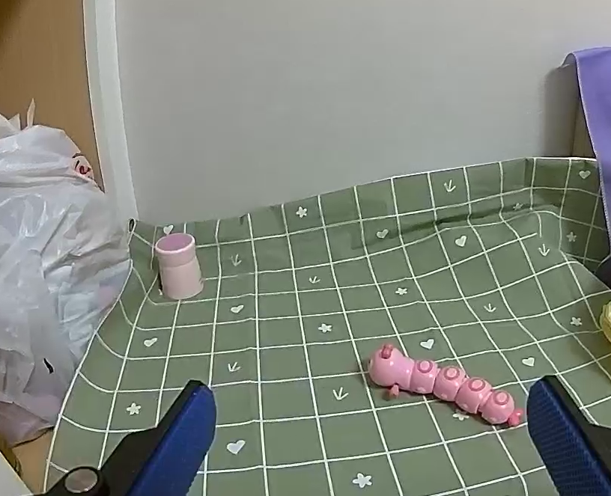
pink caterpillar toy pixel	445,387
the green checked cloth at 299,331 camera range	482mm
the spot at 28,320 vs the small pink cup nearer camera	the spot at 28,320
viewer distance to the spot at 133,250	548mm
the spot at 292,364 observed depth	436mm
